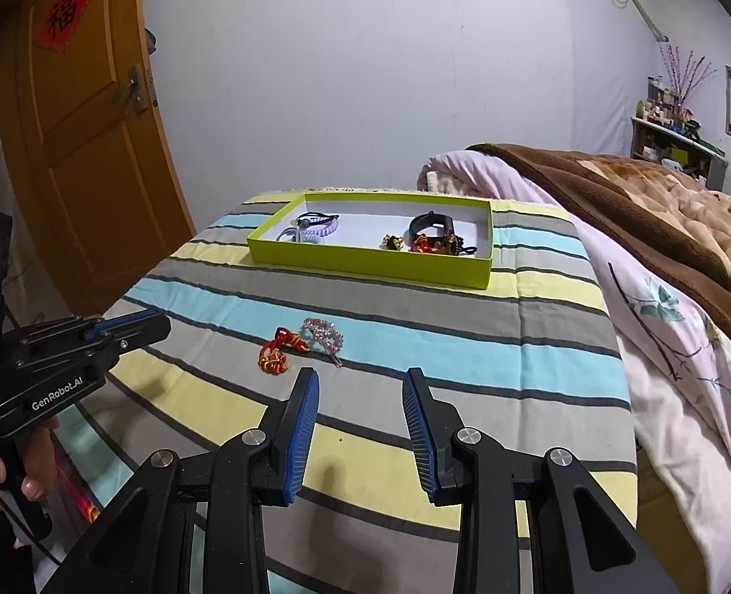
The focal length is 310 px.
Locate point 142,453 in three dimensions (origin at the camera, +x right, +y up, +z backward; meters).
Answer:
(-0.173, -0.122, -0.174)

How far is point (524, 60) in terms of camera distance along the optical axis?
109.0 cm

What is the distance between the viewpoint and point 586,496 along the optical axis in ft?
0.164

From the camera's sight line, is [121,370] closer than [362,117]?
Yes

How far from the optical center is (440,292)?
0.291 metres

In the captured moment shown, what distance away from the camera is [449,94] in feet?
3.905

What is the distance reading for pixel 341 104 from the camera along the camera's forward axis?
1159mm

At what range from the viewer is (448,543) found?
126 mm

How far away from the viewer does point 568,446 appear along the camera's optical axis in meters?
0.154

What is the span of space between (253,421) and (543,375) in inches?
8.50

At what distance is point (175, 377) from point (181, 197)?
3.242 feet

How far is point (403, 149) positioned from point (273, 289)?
1.246 metres

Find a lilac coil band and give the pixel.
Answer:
[321,228]

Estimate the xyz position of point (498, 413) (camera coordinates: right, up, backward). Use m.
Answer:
(0.090, -0.078, -0.187)

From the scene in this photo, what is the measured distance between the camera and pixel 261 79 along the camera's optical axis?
3.359 feet

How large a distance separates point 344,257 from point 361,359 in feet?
0.403

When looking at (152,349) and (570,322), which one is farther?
(152,349)

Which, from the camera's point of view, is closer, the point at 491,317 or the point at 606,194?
the point at 491,317
